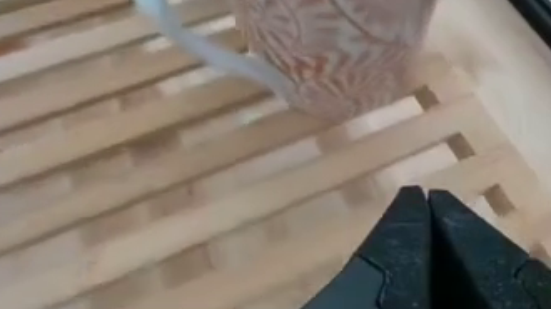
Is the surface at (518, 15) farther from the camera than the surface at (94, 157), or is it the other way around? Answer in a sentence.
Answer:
Of the surface at (518, 15) and the surface at (94, 157), the one with the larger depth is the surface at (518, 15).
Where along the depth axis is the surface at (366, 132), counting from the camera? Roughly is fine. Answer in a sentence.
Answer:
The surface at (366, 132) appears at a camera distance of 0.22 m.
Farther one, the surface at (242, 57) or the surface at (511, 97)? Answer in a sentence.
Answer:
Out of the surface at (242, 57) and the surface at (511, 97), the one further from the camera is the surface at (511, 97).
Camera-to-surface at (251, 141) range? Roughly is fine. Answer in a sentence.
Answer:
The estimated depth of the surface at (251, 141) from the camera is 0.22 m.
